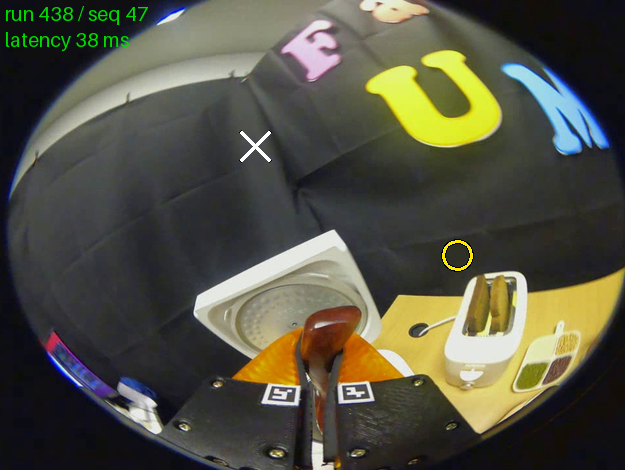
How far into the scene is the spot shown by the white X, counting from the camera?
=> 0.686 meters
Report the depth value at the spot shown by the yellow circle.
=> 0.470 meters
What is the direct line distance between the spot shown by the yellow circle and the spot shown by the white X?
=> 0.765 meters
